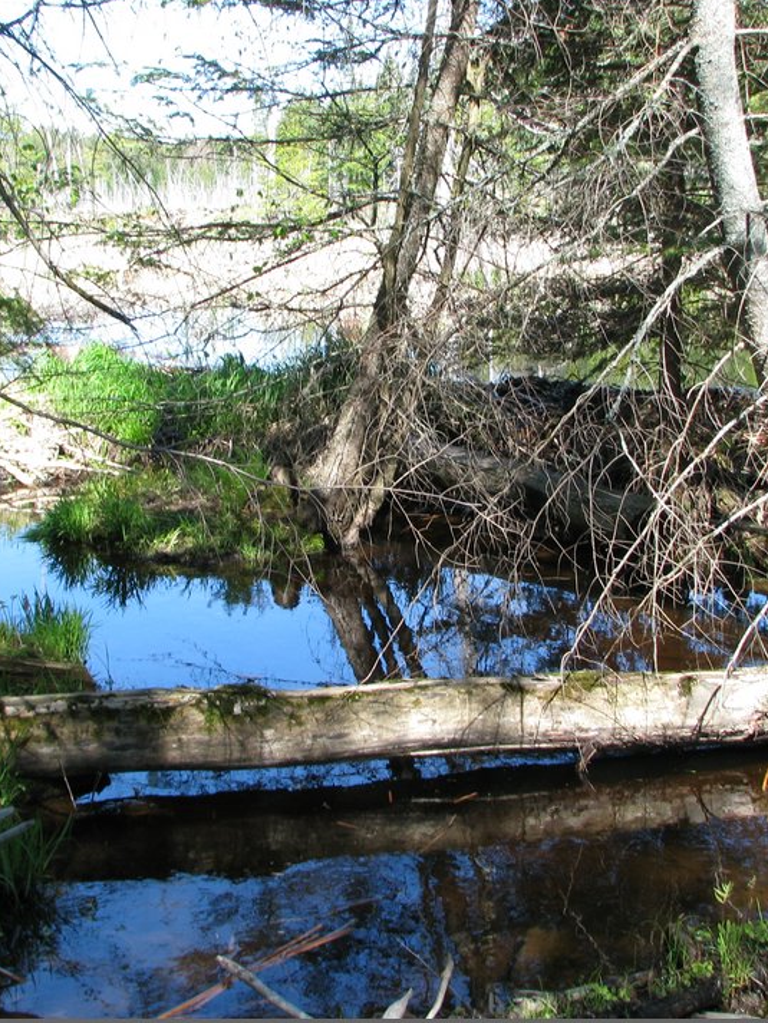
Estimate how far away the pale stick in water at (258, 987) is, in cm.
338.1
